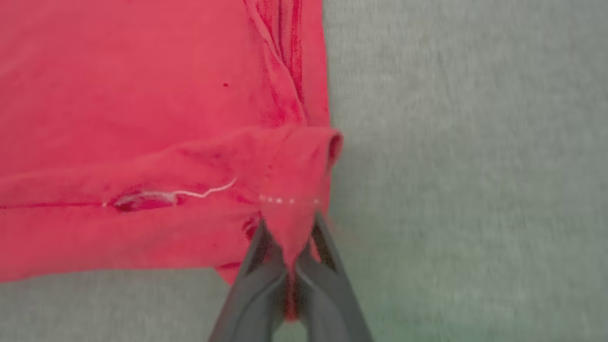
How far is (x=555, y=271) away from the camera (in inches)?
5.30

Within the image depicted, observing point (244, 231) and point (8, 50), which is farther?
point (8, 50)

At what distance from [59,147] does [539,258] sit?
20.9 cm

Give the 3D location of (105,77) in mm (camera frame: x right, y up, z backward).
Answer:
(-106, 50, -196)

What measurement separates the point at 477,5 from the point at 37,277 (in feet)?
0.778

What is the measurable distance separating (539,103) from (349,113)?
3.01 inches

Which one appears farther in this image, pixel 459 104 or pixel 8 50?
pixel 8 50

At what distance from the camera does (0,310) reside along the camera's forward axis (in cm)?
16.0

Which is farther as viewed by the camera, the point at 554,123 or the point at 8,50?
the point at 8,50

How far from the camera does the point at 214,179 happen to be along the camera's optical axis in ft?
0.500

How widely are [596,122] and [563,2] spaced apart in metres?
0.066

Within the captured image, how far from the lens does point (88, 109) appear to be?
0.188m

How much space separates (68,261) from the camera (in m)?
0.156

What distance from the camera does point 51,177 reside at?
166mm

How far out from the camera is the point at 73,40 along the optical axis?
0.704 feet

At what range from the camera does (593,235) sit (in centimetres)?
13.7

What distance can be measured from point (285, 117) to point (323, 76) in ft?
0.100

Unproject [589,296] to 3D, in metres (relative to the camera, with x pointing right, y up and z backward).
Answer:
(0.093, -0.041, -0.130)

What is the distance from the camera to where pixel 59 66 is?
0.206 meters

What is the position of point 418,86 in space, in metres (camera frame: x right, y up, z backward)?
(0.051, 0.038, -0.170)

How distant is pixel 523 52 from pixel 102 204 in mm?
196
